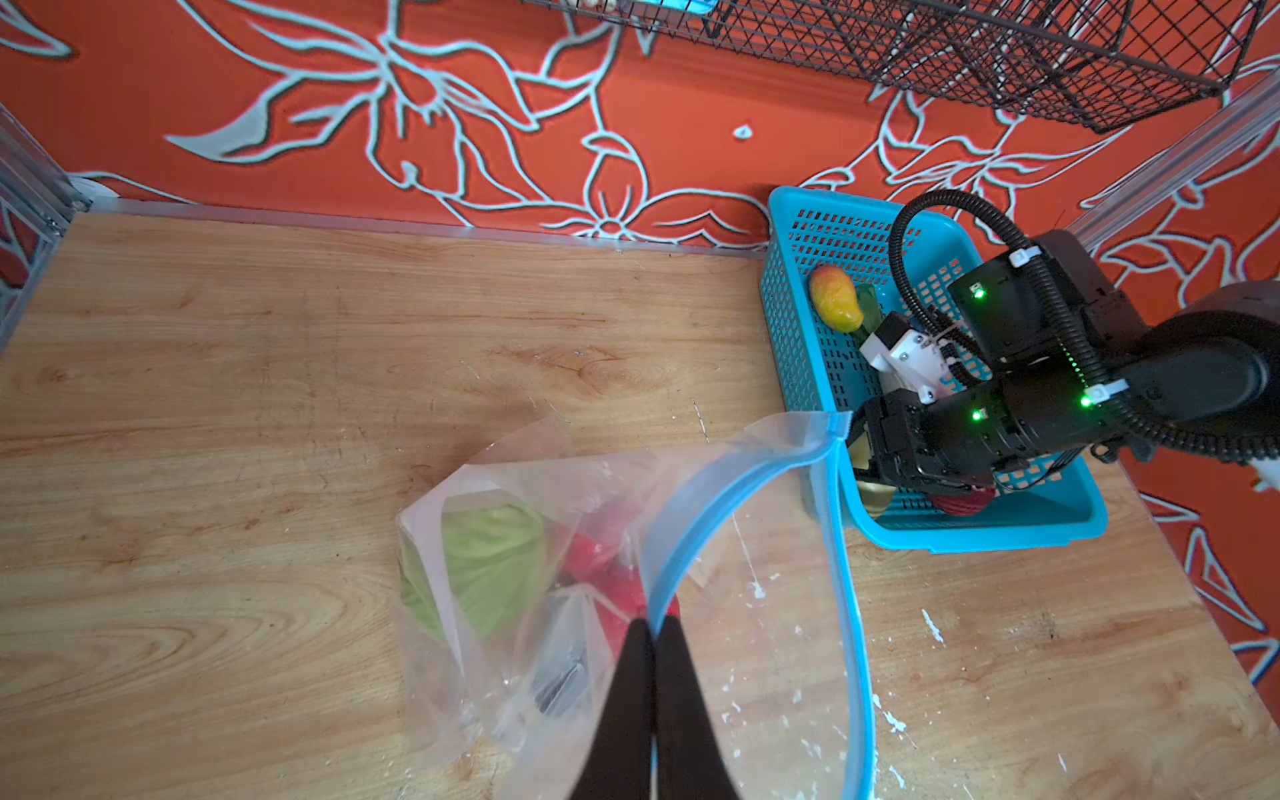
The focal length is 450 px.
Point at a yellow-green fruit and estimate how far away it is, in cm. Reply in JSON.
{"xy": [833, 293], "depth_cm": 52.7}
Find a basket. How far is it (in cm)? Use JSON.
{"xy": [829, 229], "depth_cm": 51.4}
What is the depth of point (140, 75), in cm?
35.0
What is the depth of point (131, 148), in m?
0.392
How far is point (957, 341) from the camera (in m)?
0.372
